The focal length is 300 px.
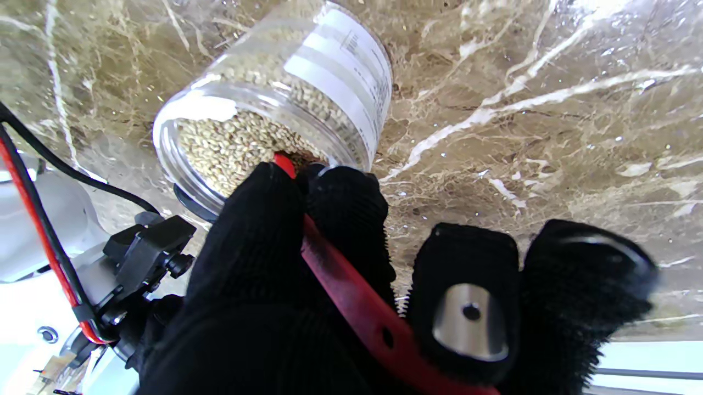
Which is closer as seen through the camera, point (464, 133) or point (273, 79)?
point (273, 79)

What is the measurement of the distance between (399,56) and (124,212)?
0.41 m

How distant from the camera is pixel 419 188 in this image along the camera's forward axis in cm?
23.7

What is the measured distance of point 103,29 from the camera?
0.18 meters

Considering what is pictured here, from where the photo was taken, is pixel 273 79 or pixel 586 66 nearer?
pixel 273 79

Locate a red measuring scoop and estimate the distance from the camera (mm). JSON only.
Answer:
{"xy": [352, 297], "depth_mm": 73}

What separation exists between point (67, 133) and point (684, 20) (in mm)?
439

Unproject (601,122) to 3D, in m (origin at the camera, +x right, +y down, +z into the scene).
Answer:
(0.138, -0.045, 0.167)

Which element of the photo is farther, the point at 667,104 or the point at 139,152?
the point at 139,152

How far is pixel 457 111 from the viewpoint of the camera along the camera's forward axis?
7.01 inches

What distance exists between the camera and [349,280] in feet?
0.25

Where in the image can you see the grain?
(225,148)

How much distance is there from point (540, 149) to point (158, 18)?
0.24m

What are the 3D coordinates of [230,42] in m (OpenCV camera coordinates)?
(-0.073, -0.093, 0.173)

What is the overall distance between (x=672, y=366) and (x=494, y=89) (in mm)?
485

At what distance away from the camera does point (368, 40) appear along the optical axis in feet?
0.48

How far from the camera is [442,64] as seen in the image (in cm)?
15.9

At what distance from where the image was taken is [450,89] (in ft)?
0.55

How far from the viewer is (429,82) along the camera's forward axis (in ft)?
0.55
